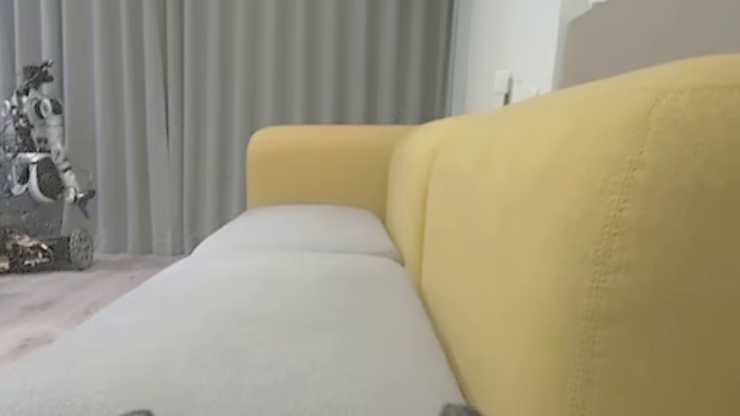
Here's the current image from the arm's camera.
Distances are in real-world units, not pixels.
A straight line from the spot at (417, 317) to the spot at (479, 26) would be 2.11 m long.
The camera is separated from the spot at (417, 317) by 1.10 m.
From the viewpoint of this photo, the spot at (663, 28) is 1.28 m away.
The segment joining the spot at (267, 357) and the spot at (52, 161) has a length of 2.93 m.
